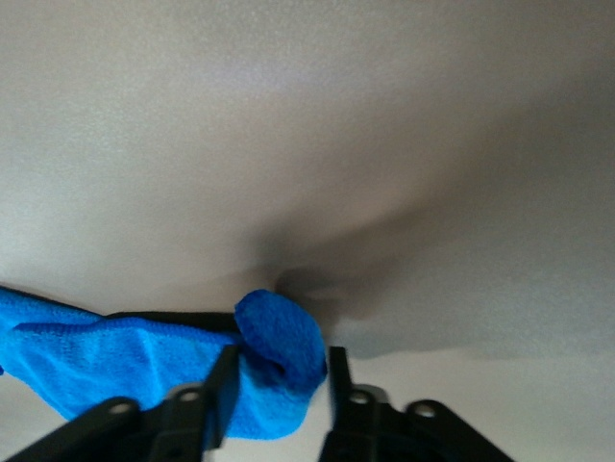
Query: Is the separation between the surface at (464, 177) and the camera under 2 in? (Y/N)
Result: N.
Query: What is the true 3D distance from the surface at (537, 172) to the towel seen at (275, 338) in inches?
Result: Roughly 3.9 in.
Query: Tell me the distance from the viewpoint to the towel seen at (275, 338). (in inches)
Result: Roughly 5.4 in.
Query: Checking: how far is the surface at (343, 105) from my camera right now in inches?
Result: Roughly 3.8 in.
